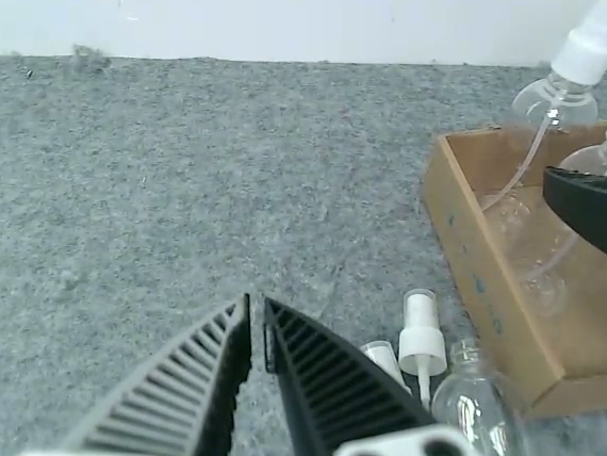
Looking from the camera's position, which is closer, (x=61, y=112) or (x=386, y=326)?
(x=386, y=326)

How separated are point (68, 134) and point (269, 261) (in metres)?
0.230

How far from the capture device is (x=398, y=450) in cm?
7.3

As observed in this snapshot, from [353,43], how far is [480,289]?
320 mm

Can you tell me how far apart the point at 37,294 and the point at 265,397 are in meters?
0.183

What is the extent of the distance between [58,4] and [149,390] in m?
0.523

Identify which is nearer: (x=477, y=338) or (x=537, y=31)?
(x=477, y=338)

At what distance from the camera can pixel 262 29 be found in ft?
1.663

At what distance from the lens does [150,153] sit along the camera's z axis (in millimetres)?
420

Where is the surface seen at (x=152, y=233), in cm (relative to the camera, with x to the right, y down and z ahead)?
(-11.7, 0.5, 37.5)

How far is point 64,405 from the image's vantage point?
0.300 m

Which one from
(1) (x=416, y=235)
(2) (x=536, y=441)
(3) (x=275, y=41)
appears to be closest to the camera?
(2) (x=536, y=441)

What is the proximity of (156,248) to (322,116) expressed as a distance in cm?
19.4

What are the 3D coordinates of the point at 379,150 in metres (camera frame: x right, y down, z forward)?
(0.067, -0.068, 0.422)

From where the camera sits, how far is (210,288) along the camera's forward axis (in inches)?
13.72

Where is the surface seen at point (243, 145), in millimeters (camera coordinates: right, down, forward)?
(-53, -73, 425)

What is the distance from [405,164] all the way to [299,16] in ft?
0.671

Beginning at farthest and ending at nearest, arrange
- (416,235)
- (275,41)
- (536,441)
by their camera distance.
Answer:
(275,41) → (416,235) → (536,441)

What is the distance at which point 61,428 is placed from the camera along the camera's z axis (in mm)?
293

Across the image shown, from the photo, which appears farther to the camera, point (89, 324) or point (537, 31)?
point (537, 31)

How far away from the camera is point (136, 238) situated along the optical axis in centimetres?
37.3

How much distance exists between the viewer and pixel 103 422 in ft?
0.276

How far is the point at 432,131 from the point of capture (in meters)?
0.442
